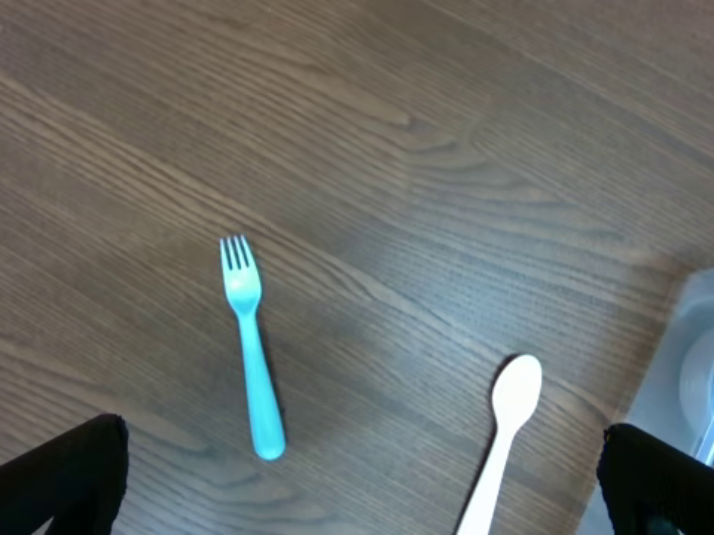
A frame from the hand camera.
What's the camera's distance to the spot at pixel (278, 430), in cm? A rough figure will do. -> 34 cm
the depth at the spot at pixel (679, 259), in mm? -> 363 mm
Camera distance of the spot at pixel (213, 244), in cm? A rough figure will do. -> 36 cm
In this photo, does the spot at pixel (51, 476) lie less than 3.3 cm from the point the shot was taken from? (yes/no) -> no
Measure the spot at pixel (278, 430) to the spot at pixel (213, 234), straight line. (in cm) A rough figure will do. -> 15 cm
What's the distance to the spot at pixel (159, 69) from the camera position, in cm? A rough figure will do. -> 37 cm
